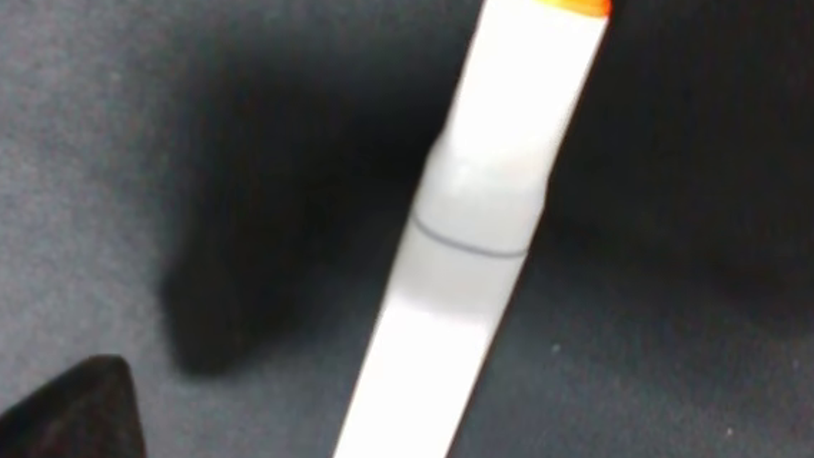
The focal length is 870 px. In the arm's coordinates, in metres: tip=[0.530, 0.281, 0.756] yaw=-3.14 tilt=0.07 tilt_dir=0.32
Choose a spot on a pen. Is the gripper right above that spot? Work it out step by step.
Pen: at (469, 252)
Spot straight below the gripper: (488, 372)
Error right in the picture ~ -0.002 m
Error up in the picture ~ 0.030 m
Picture right, in the arm's axes = (cos(yaw), sin(yaw)) = (cos(-3.14), sin(-3.14)) = (-1.000, -0.002)
Picture up, in the arm's axes = (-sin(yaw), cos(yaw)) = (0.002, -1.000)
Move = error right * picture right + error up * picture up = -0.002 * (-1.000, -0.002) + 0.030 * (0.002, -1.000) = (0.002, -0.030) m
Goal = tip + move = (0.530, 0.281) + (0.002, -0.030) = (0.532, 0.251) m
Length of the move = sqrt(0.002**2 + (-0.030)**2) = 0.030 m
Lined up (within 0.02 m)? 0.030 >= 0.02, so no
